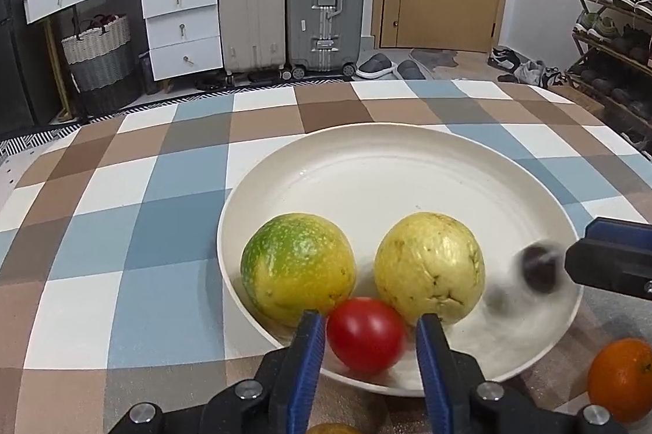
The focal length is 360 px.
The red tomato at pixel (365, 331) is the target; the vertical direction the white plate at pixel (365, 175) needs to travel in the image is down.
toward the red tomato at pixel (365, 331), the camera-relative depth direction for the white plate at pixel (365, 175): closer
